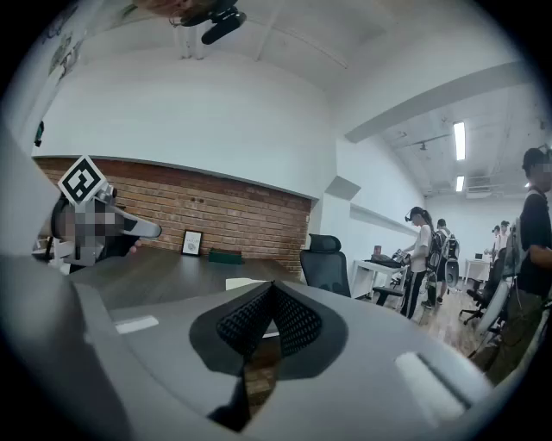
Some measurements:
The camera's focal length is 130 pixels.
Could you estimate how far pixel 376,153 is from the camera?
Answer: 68.1 inches
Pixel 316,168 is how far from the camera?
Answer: 48.5 inches
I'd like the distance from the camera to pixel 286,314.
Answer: 3.3 inches
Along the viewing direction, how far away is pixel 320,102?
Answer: 51.1 inches
